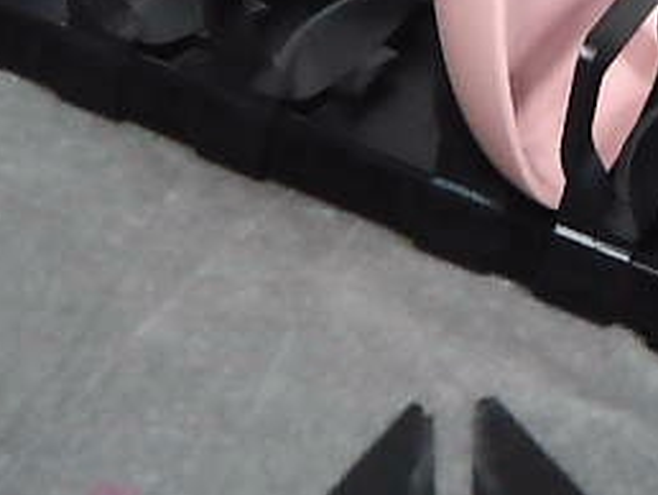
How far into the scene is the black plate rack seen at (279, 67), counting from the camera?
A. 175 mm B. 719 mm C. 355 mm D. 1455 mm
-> C
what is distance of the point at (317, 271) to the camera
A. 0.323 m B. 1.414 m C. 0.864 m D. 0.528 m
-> A
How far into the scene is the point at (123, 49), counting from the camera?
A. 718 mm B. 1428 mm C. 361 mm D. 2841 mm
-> C
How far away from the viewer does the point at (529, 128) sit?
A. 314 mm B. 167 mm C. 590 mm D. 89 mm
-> A
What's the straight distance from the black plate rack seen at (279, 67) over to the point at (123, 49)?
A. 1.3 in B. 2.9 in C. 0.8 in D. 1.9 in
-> D
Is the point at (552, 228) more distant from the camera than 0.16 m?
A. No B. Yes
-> B
